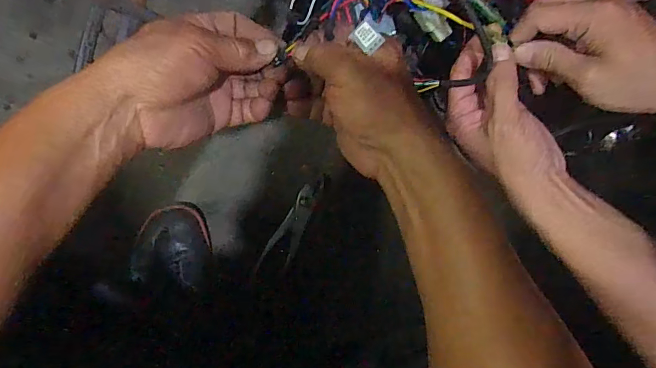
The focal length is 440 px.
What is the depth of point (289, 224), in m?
0.603
